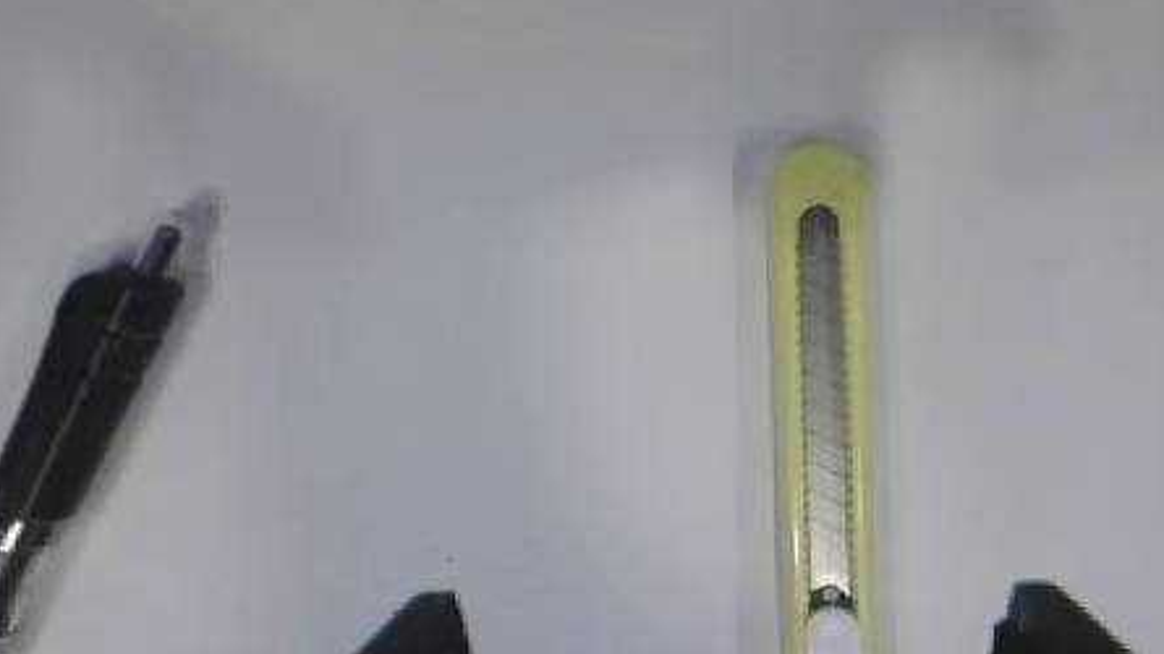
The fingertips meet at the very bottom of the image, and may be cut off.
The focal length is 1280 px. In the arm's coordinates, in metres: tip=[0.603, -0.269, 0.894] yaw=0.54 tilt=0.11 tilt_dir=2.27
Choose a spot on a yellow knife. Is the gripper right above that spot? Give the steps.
Yellow knife: at (825, 516)
Going straight down, the gripper lands at: (721, 331)
Gap right in the picture ≈ 0.018 m
Gap up in the picture ≈ -0.029 m
Picture right, in the arm's axes = (cos(yaw), sin(yaw)) = (cos(0.54), sin(0.54)) = (0.858, 0.514)
Picture up, in the arm's axes = (-sin(yaw), cos(yaw)) = (-0.514, 0.858)
Move = gap right × picture right + gap up × picture up = 0.018 × (0.858, 0.514) + (-0.029) × (-0.514, 0.858) = (0.030, -0.016) m
Target = tip + move = (0.603, -0.269) + (0.030, -0.016) = (0.633, -0.285) m
Distance to move = √(0.030² + (-0.016)²) = 0.034 m
Lined up (within 0.02 m)? 0.034 ≥ 0.02, so no
